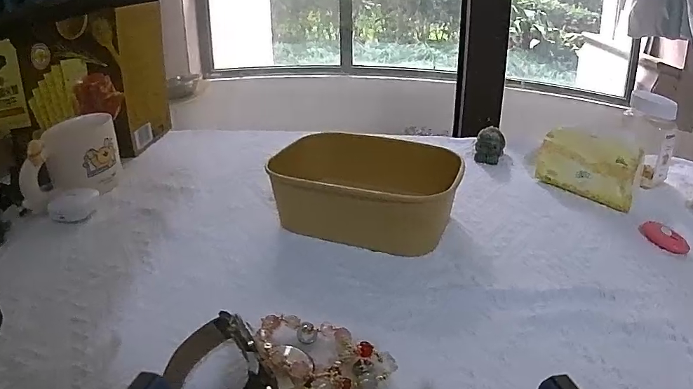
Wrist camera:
Suppose someone pokes the white mug so it slides left in the picture; does it go toward the centre or away from the centre of the frame?
(1) away from the centre
(2) toward the centre
Answer: (1) away from the centre
Where should a text box go to avoid covering the white mug, right or left?
(1) right
(2) left
Answer: (1) right
